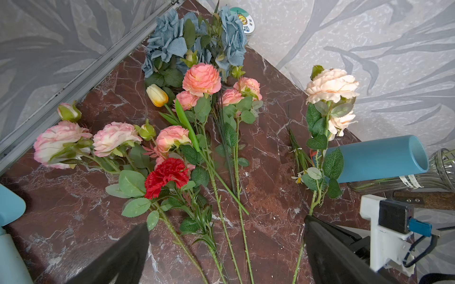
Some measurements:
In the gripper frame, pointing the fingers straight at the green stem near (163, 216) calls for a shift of 0.110 m left and 0.149 m down.
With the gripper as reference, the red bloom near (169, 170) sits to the left.
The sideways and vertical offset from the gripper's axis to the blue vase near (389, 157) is 0.339 m right and 0.089 m down.
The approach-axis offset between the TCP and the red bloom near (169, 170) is 0.135 m.
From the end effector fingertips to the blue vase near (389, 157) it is 0.413 m.
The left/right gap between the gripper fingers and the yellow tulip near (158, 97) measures 0.136 m left.
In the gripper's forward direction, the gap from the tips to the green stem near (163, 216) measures 0.132 m.
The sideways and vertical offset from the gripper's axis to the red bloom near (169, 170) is 0.086 m left and 0.059 m down.
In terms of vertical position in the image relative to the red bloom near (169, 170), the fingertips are further down.
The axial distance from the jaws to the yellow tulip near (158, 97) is 0.261 m.
